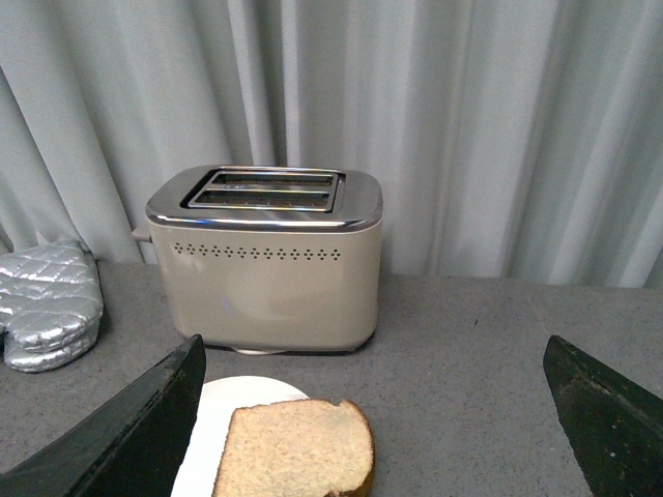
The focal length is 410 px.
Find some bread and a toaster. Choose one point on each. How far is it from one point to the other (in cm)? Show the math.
Bread: at (301, 448), depth ≈ 35.8 cm
Toaster: at (264, 260), depth ≈ 41.7 cm
Gap in the image plane ≈ 16.9 cm
Depth gap = 41.7 − 35.8 = 5.9 cm
Distance = √(gap in the image plane² + depth gap²) = √(16.9² + 5.9²) = 17.9 cm
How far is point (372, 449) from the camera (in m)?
0.345
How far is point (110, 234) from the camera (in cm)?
64.8
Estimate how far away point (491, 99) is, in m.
0.526
